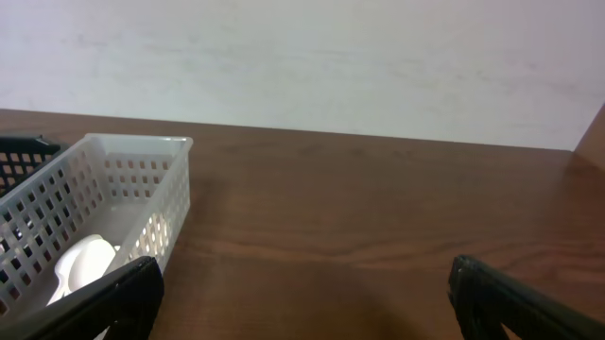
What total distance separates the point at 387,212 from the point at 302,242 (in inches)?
5.18

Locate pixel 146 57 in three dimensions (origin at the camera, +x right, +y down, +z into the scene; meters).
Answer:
(-0.283, -0.205, 0.560)

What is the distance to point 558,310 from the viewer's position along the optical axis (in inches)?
2.39

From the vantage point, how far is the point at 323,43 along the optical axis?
54.2 cm

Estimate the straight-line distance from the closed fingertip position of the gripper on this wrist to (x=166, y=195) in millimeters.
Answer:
226

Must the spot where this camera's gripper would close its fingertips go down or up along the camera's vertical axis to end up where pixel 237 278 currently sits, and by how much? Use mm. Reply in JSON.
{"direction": "down", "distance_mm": 73}

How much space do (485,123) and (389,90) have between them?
0.21m

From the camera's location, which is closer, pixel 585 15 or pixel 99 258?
pixel 99 258

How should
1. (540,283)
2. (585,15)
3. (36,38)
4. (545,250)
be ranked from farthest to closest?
(36,38), (585,15), (545,250), (540,283)

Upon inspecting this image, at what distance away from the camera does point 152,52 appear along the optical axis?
556mm

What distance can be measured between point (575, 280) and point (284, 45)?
0.52 metres

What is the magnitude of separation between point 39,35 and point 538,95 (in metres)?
0.93

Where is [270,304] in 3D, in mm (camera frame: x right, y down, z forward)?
(-26, 124, 278)

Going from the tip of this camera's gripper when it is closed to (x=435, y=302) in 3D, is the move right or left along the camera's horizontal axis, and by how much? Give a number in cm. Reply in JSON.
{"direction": "right", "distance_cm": 12.9}

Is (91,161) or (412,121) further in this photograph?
(412,121)

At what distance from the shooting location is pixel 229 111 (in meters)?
0.61

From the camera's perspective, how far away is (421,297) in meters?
0.30

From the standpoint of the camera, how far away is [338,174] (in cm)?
48.5

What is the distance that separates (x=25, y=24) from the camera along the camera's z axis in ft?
1.77

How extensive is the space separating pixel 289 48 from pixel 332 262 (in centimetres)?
38.7

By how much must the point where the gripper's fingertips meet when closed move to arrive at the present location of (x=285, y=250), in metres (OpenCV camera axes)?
(-0.015, 0.056, 0.243)

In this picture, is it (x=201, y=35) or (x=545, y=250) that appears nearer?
(x=545, y=250)

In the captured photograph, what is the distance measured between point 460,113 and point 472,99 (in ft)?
0.10

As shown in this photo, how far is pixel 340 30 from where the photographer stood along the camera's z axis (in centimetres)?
53.1

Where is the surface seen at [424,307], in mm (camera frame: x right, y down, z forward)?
(117, 130, 286)

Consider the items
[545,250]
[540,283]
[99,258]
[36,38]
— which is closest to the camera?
[99,258]

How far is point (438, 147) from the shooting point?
1.969 ft
